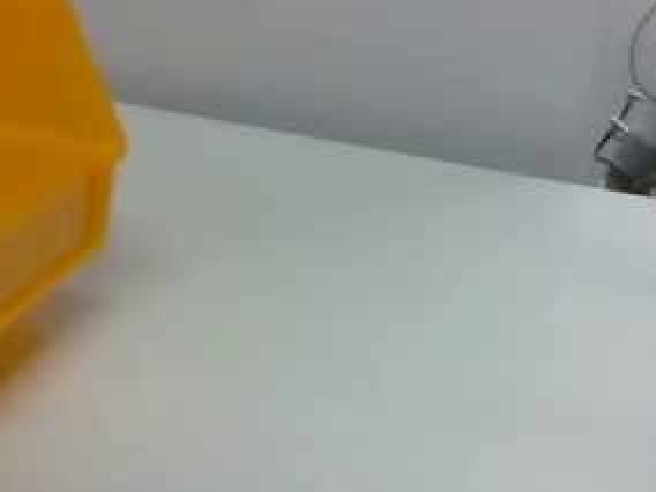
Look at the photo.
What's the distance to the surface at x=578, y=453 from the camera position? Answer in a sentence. The range from the camera to the surface at x=578, y=453 is 0.441 meters.
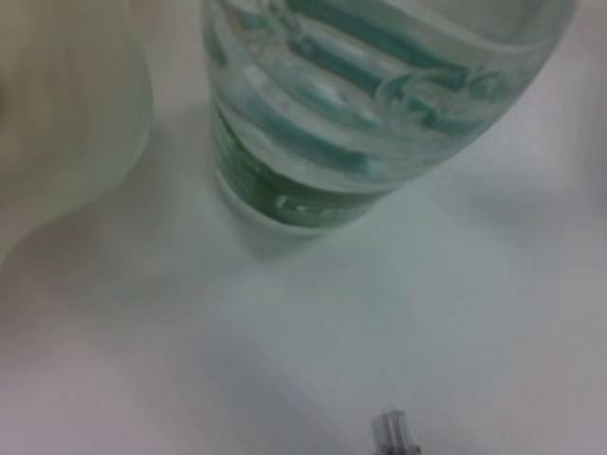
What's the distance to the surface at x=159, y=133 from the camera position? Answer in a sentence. The range from the camera to the surface at x=159, y=133 is 0.202 meters.
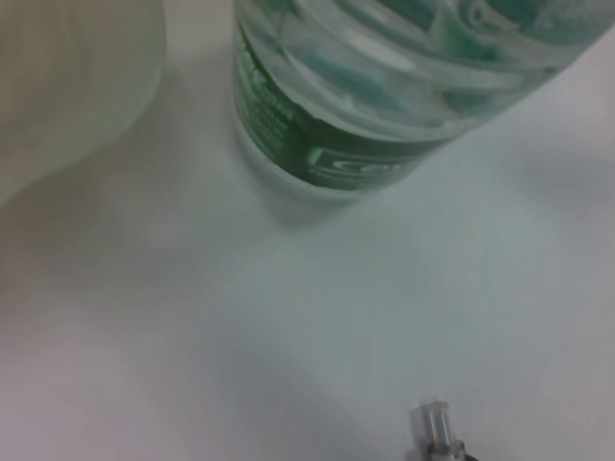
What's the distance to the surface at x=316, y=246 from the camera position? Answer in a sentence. The range from the camera to the surface at x=316, y=246 is 0.192 meters.
